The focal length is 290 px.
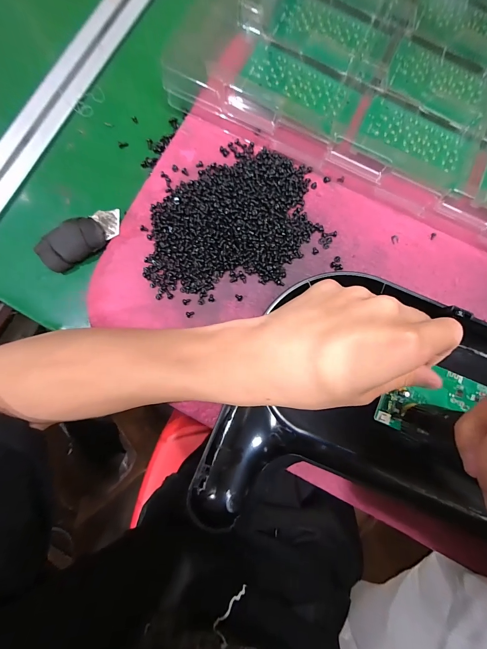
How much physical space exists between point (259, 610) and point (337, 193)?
43.3 centimetres

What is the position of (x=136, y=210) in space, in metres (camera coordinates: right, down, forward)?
(-0.093, -0.099, 0.256)

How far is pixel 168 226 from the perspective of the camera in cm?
25.1

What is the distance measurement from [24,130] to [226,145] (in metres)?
0.188

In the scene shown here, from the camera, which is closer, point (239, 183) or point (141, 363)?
point (141, 363)

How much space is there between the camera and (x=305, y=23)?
0.276 m

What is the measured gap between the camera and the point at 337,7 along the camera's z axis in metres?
0.279

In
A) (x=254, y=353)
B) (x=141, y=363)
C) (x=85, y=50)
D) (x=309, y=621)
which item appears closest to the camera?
(x=254, y=353)

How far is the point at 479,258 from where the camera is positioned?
260mm

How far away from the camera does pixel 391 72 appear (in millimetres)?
270

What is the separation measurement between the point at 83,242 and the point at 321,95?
248mm

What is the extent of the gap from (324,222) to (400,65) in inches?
6.52

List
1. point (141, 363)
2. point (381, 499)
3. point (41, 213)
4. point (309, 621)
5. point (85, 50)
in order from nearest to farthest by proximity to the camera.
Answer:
1. point (141, 363)
2. point (381, 499)
3. point (41, 213)
4. point (85, 50)
5. point (309, 621)

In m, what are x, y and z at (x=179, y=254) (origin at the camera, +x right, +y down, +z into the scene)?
(-0.054, -0.059, 0.248)

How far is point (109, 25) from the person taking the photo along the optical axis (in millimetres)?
286

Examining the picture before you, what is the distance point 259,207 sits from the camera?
24.7 centimetres

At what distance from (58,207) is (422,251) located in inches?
12.82

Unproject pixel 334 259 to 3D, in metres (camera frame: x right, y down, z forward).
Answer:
(0.080, -0.057, 0.257)

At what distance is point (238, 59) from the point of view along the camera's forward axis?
261mm

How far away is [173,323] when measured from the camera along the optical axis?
250 millimetres

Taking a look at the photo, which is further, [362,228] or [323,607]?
[323,607]

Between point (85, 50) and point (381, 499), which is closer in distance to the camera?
point (381, 499)

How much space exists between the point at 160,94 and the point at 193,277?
0.584ft
